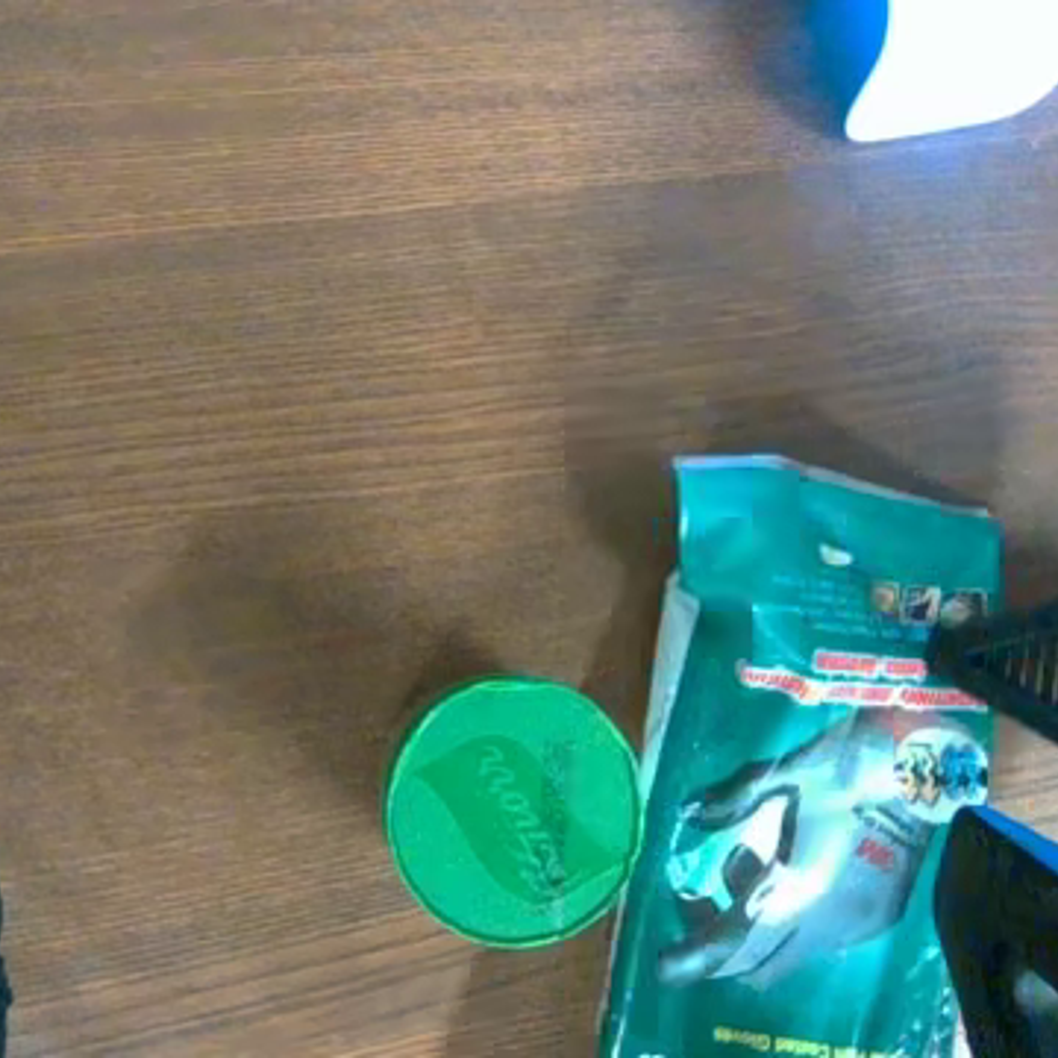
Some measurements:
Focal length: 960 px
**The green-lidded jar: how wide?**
65 mm

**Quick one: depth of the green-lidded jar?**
243 mm

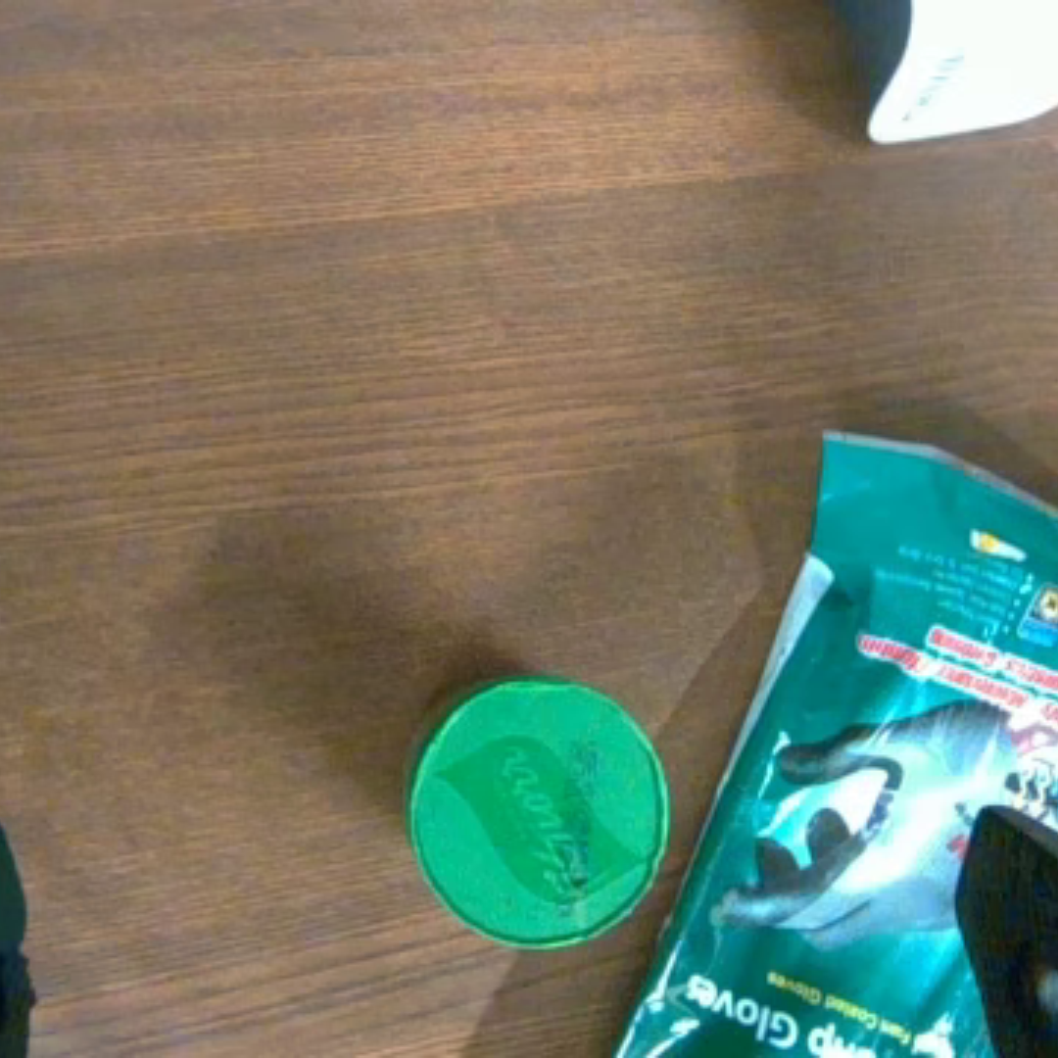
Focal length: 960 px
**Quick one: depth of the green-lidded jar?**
244 mm

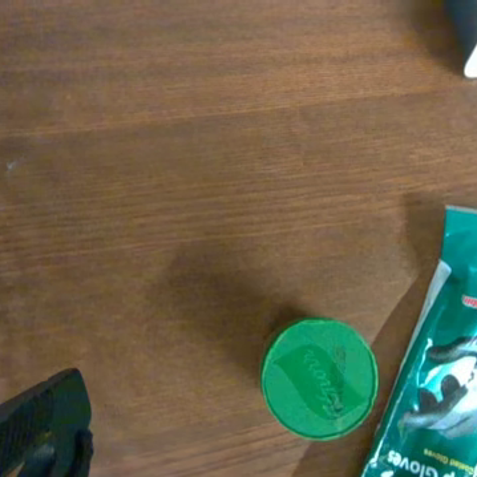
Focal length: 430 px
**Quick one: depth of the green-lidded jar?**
246 mm

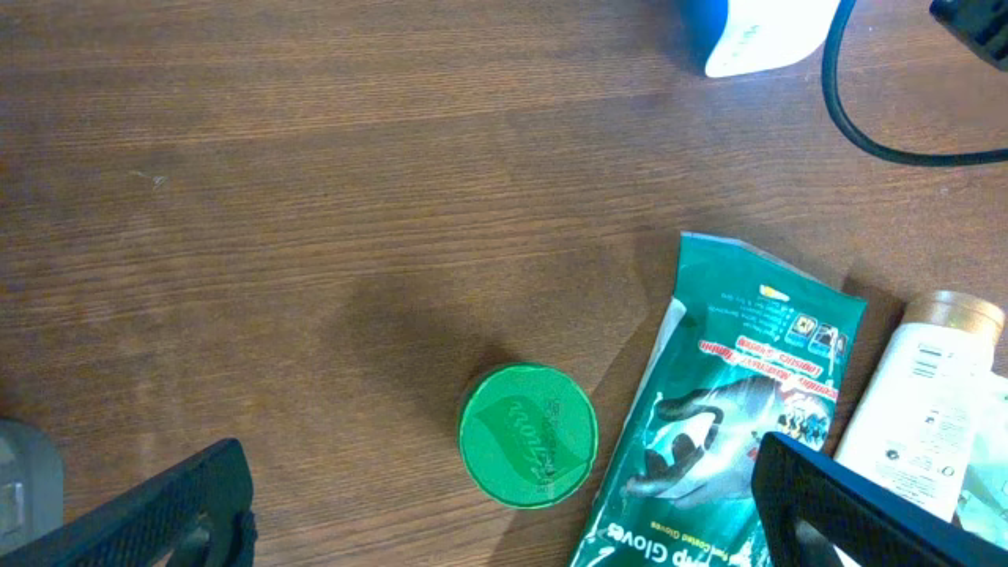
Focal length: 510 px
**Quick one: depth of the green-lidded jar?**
244 mm

